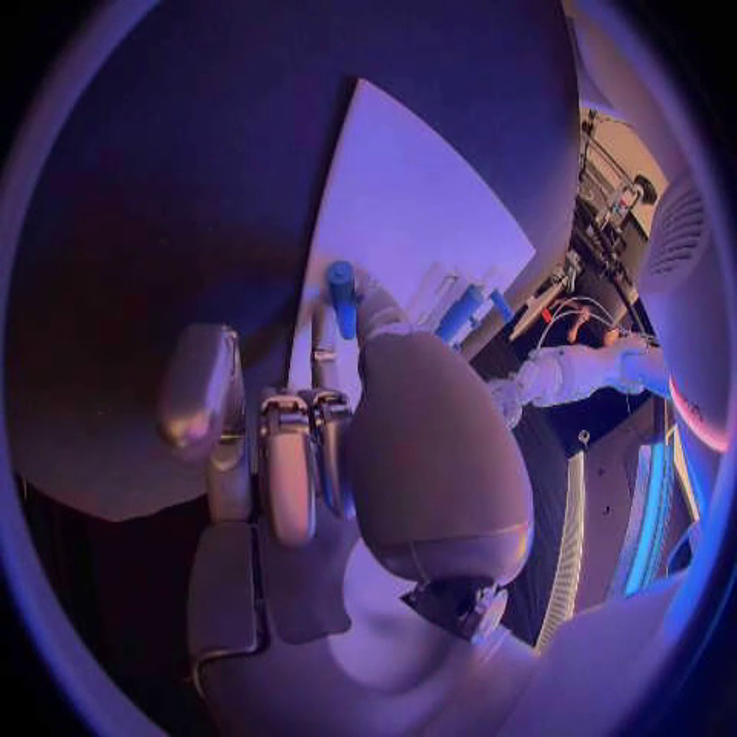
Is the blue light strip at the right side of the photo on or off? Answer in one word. On
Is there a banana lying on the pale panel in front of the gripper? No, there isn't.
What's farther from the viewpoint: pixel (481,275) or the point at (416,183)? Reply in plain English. Pixel (481,275) is further.
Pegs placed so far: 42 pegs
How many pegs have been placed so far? 42 pegs
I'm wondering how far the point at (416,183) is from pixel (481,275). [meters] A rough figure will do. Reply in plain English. Roughly 0.17 m in a straight line.
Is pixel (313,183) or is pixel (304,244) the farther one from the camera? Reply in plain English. Pixel (304,244), it's more distant.
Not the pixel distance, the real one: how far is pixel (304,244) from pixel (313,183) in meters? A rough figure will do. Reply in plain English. Close to 0.03 m.
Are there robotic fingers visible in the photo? Yes, robotic fingers are visible in the photo.
